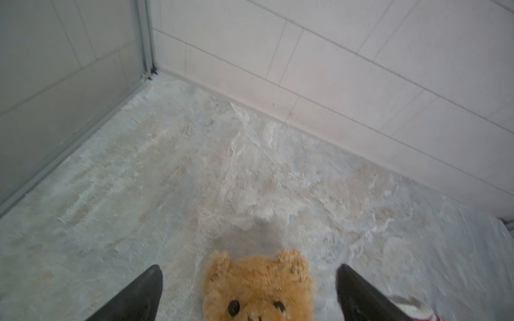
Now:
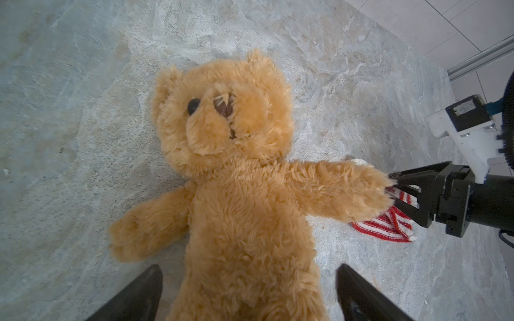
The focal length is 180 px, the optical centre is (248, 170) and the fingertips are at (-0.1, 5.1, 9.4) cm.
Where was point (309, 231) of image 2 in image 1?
out of view
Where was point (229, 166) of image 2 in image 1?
out of view
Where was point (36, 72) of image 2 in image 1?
[140, 242]
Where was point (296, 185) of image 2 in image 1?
out of view
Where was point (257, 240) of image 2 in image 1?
out of view
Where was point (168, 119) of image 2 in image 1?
[213, 306]
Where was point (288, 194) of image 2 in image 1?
out of view
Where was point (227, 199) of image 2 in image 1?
out of view
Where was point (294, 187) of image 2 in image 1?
out of view
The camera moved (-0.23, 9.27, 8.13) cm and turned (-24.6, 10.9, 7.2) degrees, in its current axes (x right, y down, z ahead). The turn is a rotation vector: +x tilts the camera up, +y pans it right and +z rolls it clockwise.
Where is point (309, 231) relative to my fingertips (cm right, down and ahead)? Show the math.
Same point in image 1: out of view, so can't triangulate
Depth ≈ 12.4 cm
Right of the camera ≈ 4.3 cm
Down from the camera ≈ 3.9 cm
Offset = (right, down, depth) - fingertips = (4.3, 3.9, 12.4) - (-0.1, 5.1, 9.4) = (4.4, -1.2, 3.0) cm
Between the fingers? no
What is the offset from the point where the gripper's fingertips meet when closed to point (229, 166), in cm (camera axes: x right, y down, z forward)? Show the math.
Same point in image 1: out of view, so can't triangulate
Depth ≈ 13.9 cm
Right of the camera = (x - centre x) · depth / focal length = (229 - 248) · 13.9 / 180 = -1.5 cm
Down from the camera = (y - centre y) · depth / focal length = (166 - 170) · 13.9 / 180 = -0.3 cm
Offset = (right, down, depth) - fingertips = (-1.5, -0.3, 13.9) - (-0.1, 5.1, 9.4) = (-1.4, -5.4, 4.5) cm
Between the fingers? no
